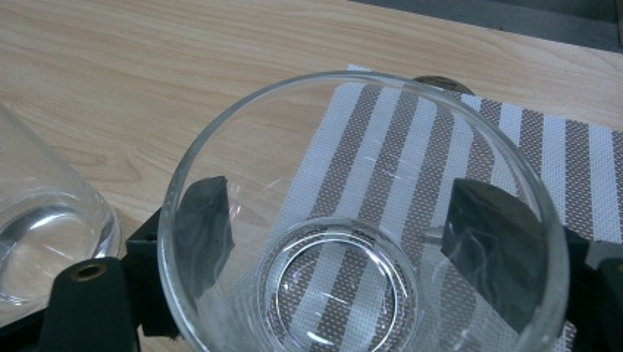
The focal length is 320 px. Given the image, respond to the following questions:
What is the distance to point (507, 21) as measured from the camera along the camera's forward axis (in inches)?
45.61

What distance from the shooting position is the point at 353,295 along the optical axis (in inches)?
4.55

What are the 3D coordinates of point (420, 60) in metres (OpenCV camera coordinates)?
(0.071, -0.074, 0.206)

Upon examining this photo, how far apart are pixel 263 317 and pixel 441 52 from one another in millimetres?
193

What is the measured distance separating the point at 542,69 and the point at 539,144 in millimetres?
62

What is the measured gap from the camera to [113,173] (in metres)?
0.167

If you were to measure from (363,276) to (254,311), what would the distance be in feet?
0.138

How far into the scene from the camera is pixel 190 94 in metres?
0.195

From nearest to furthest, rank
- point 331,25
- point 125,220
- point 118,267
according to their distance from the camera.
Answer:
point 118,267
point 125,220
point 331,25

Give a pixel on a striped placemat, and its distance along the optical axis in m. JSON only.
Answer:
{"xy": [553, 160], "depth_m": 0.164}

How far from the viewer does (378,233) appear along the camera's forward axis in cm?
13.7

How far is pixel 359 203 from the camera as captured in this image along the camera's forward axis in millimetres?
150

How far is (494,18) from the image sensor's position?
3.839 feet

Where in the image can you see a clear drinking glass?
(353, 301)

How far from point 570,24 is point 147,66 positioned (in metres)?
1.475

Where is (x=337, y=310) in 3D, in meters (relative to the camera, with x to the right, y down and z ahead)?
(0.009, 0.047, 0.111)

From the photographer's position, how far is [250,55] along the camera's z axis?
213 mm

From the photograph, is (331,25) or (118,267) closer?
(118,267)

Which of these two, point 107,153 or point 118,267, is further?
point 107,153
